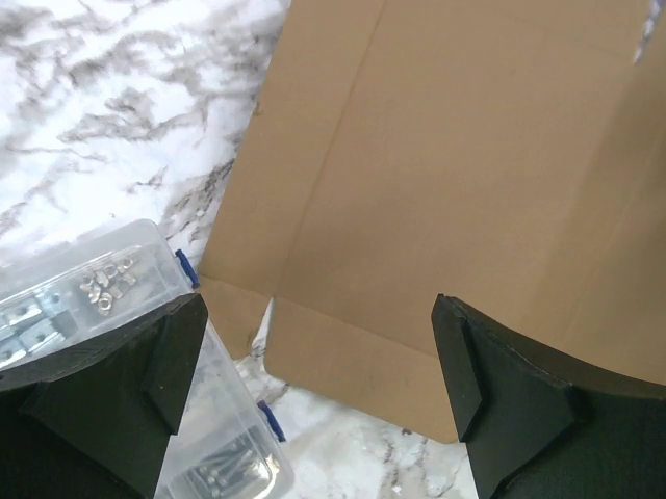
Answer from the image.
(1) Compute the depth of the surface at <400, 372> in camera coordinates.
Solution: 34.5 cm
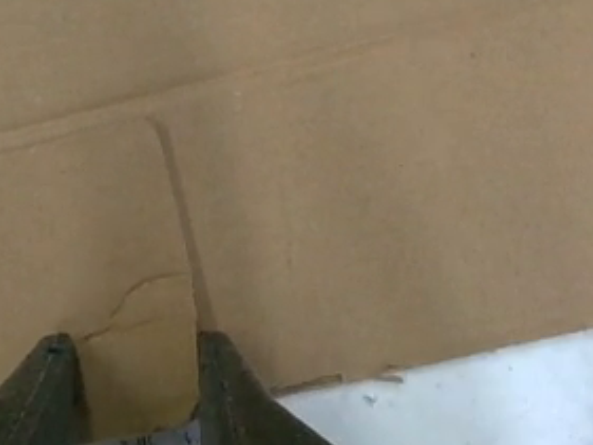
(2) Compute the depth of the surface at <551, 144> in camera coordinates.
Solution: 15.8 cm
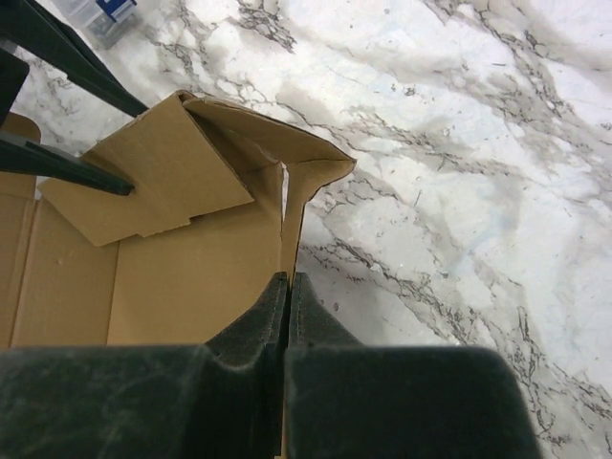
(3) Compute the depth of the surface at <22, 143> in camera coordinates.
Solution: 17.2 cm
